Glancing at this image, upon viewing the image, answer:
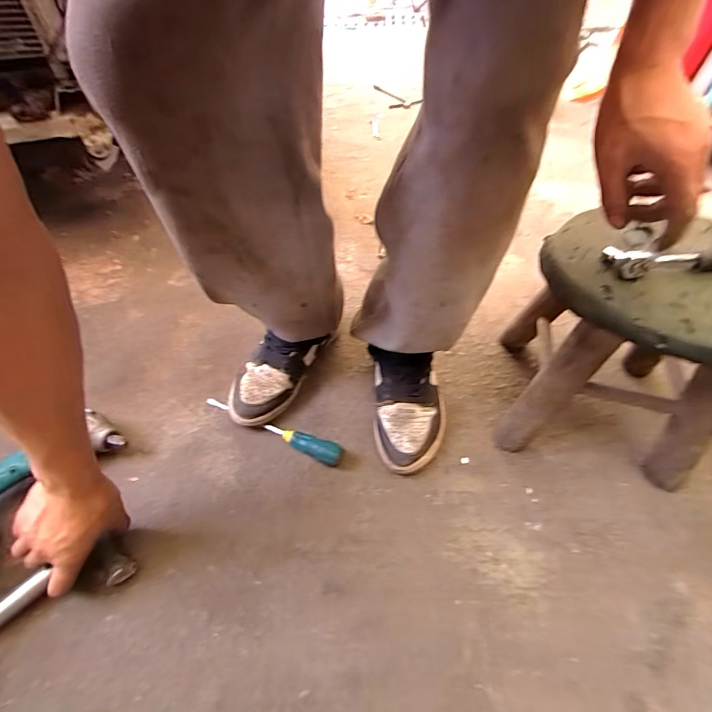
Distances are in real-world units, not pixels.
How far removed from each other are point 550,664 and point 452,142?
51.0 cm

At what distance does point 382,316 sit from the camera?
485mm

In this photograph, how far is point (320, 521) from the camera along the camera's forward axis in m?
0.497

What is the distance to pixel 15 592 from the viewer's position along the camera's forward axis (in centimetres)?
40.9

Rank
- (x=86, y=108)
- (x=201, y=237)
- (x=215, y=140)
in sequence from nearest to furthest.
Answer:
(x=215, y=140), (x=201, y=237), (x=86, y=108)

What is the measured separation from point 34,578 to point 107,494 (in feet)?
0.439

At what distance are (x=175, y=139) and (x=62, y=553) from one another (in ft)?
1.335

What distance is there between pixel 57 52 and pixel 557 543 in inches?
41.91

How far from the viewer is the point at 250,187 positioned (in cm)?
34.0

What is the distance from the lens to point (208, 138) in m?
0.292

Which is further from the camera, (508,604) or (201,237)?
(508,604)

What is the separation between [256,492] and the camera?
1.717 feet

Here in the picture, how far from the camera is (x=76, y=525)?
0.391 metres

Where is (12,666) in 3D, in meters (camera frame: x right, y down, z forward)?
(-0.351, 0.317, 0.390)

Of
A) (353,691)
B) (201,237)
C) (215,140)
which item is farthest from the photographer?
(353,691)

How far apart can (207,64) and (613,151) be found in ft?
1.048

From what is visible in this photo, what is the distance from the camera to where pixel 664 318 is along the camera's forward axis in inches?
14.25

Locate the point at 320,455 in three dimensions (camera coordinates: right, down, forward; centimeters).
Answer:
(-5.0, 14.0, 54.2)

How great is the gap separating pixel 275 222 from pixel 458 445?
0.404 m

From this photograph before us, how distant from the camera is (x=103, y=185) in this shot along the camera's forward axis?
3.525 ft

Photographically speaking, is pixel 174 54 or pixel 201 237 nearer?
pixel 174 54

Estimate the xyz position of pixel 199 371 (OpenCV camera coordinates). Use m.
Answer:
(-0.270, 0.027, 0.661)

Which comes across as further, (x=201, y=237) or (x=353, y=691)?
(x=353, y=691)
